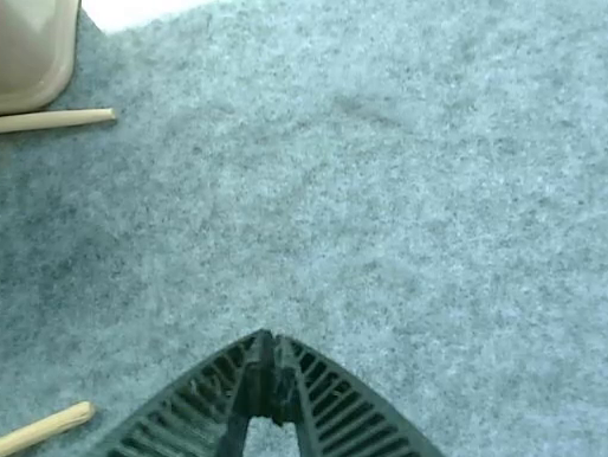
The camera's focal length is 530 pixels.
The depth of the spot at pixel 409,214 is 17.6cm.
In the depth comparison of the spot at pixel 299,60 and the spot at pixel 416,420, the closer one is the spot at pixel 416,420.
The camera depth at the spot at pixel 342,64 is 20.3cm.
The camera sees the spot at pixel 102,295 at a depth of 17.3cm.
Measured from the camera, the spot at pixel 234,10 is 21.8cm away.
In the real scene, the spot at pixel 342,64 and the spot at pixel 416,420 are separated by 12.9cm, point to point.
From the lens, the spot at pixel 88,39 is about 21.8cm away.
